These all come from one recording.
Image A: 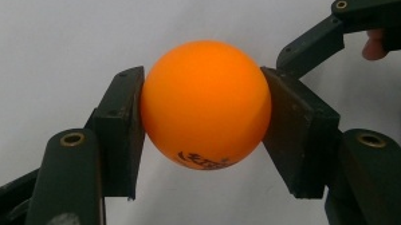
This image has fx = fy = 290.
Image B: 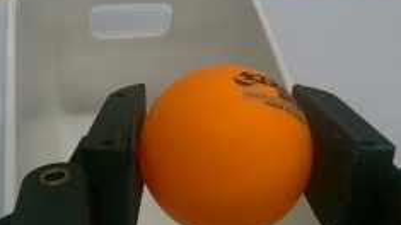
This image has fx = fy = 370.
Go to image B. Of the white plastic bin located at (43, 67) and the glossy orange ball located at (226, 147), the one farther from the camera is the white plastic bin.
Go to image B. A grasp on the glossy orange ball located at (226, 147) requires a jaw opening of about 40 mm.
